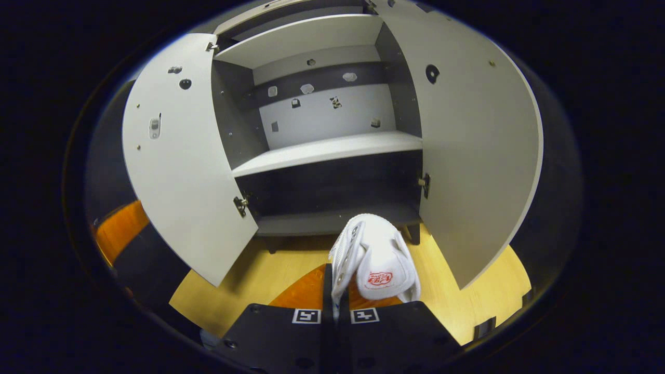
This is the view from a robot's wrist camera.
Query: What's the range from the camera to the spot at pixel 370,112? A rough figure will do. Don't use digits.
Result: Fifty-three centimetres
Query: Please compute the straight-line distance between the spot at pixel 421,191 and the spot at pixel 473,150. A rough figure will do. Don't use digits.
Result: Twenty-three centimetres
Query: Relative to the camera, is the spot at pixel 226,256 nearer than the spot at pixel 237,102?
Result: Yes
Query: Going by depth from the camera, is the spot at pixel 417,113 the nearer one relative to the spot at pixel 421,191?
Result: Yes
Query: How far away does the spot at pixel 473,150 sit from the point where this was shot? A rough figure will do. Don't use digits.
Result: Fifteen centimetres
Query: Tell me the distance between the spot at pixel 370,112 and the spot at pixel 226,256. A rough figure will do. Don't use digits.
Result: Sixty-seven centimetres
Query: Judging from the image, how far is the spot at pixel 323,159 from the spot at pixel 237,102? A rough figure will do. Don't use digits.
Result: Thirty-nine centimetres
